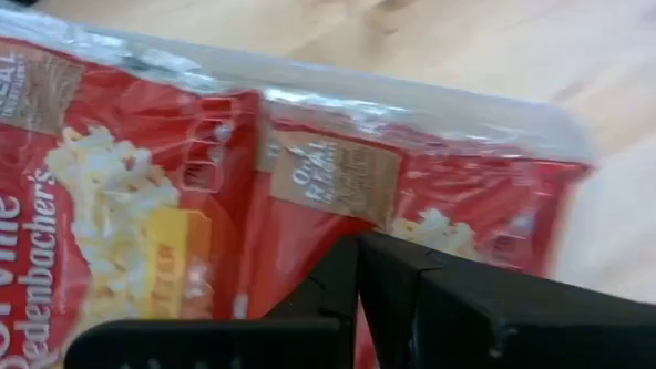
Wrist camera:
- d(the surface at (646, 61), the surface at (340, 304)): 0.297 m.
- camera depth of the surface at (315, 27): 0.235 m.
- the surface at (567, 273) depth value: 0.224 m.
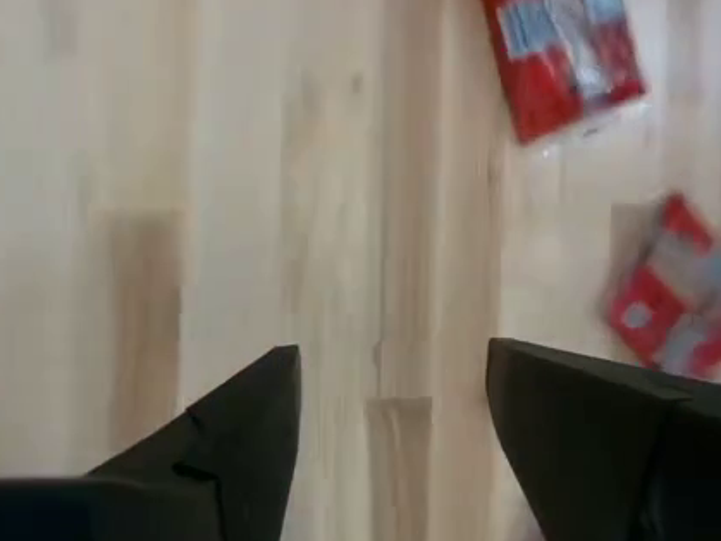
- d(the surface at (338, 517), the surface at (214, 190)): 0.180 m.
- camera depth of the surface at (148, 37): 0.284 m.
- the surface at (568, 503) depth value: 0.077 m.
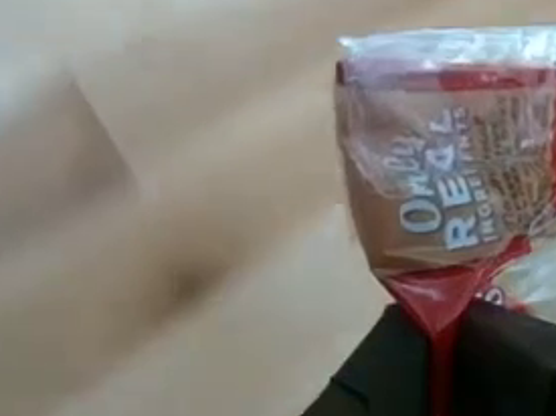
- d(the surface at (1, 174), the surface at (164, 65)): 0.074 m.
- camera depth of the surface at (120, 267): 0.242 m.
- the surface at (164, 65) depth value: 0.261 m.
